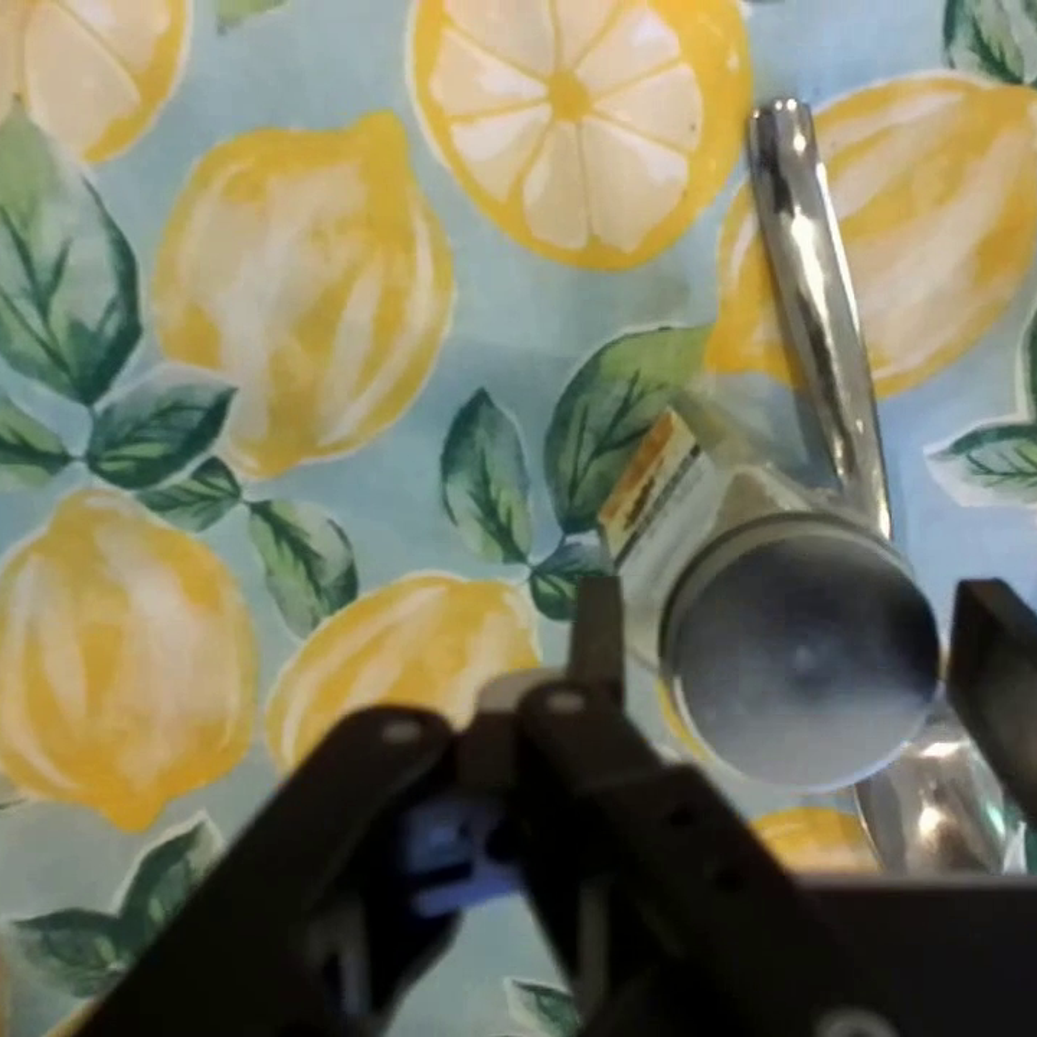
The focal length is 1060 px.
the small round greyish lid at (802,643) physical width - 4.2 centimeters
